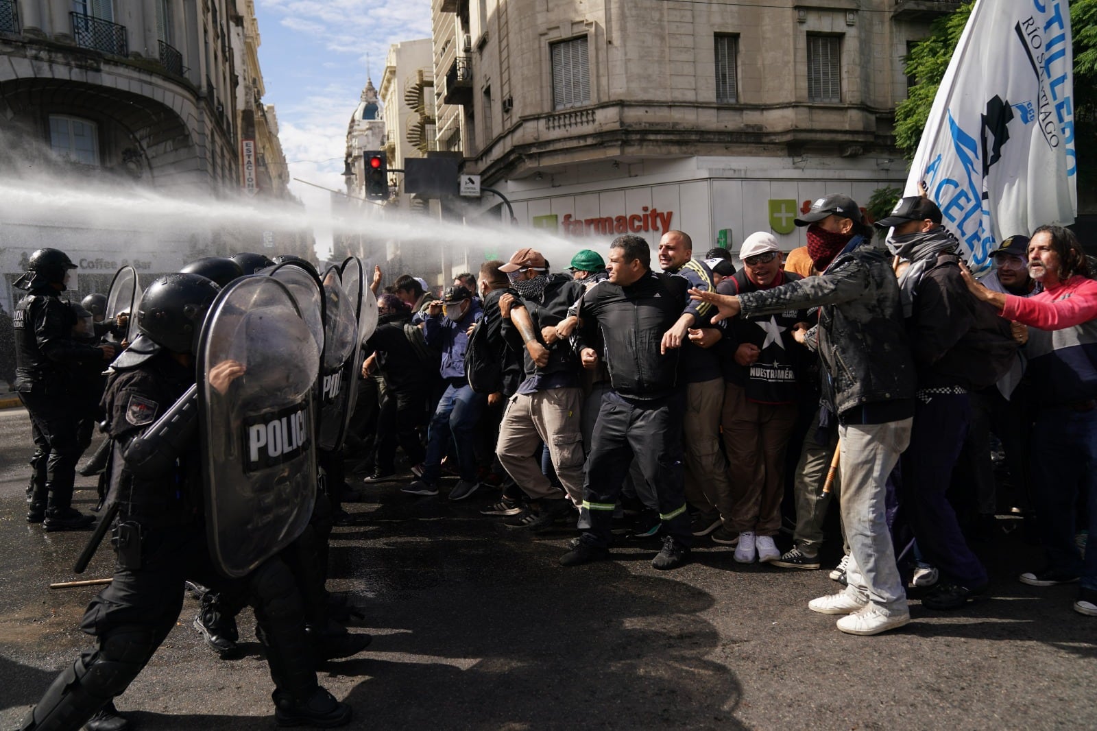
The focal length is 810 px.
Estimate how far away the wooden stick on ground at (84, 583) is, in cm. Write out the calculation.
Endpoints: (48, 586), (112, 580)
Actual size ~ 36.8 cm
Size in pixels = sqrt((112 - 48)**2 + (586 - 580)**2) = 64 px
Distance from the camera = focal length * actual size / size in pixels = 810 * 36.8 / 64 = 465.7 cm
